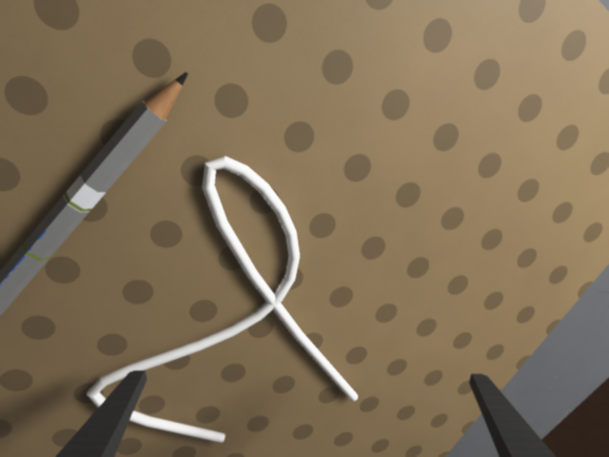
I'm trying to figure out if the spot at pixel (x=496, y=297) or the spot at pixel (x=1, y=77) is closer to the camera. Which? The spot at pixel (x=1, y=77).
the camera and the spot at pixel (x=586, y=365) less than 10 cm apart? Answer yes or no. No.
How far back from the lens is the pencil near (x=87, y=191)? Round it. About 12 cm.
